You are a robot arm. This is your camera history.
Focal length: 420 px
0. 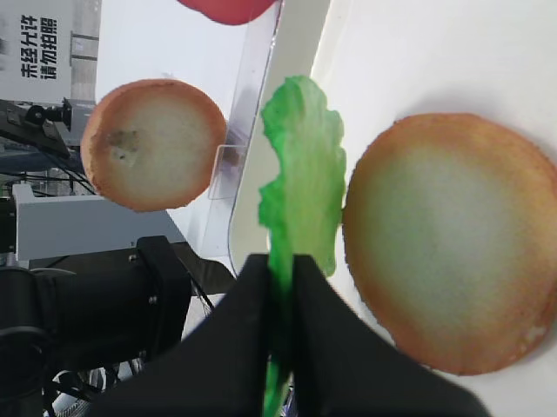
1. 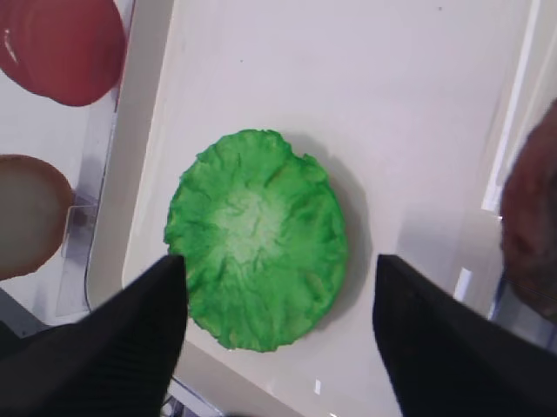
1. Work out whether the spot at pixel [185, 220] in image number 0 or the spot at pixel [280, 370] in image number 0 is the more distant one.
spot at pixel [185, 220] in image number 0
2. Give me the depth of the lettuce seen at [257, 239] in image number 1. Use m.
0.225
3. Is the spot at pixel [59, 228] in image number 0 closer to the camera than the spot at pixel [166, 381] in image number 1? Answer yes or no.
no
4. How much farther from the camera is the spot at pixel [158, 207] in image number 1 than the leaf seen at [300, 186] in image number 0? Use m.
0.184
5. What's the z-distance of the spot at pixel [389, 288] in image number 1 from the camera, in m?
0.107
